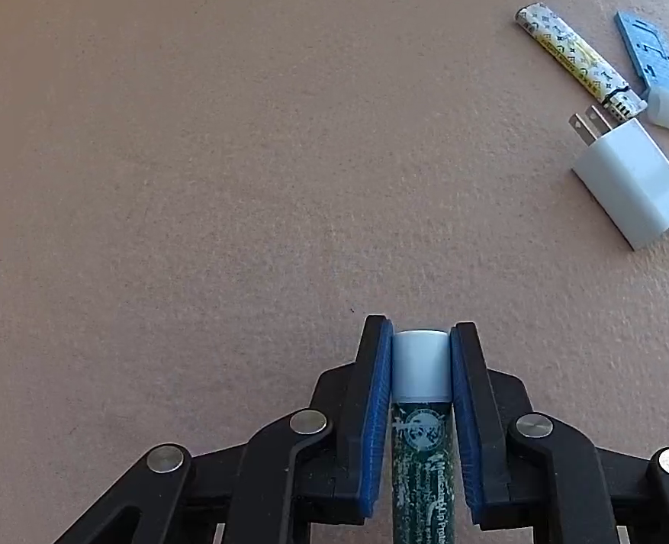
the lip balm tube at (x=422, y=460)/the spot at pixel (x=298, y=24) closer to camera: The lip balm tube at (x=422, y=460)
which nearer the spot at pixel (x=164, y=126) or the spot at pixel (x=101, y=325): The spot at pixel (x=101, y=325)
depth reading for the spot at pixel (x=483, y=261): 16 cm
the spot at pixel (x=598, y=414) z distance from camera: 14 cm
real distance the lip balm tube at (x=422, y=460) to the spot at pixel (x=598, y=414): 8 cm
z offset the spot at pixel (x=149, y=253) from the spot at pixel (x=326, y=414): 7 cm
